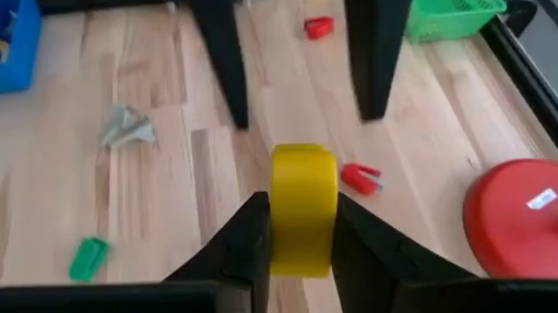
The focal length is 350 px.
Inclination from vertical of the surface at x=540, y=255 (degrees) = 87
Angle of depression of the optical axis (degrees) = 62
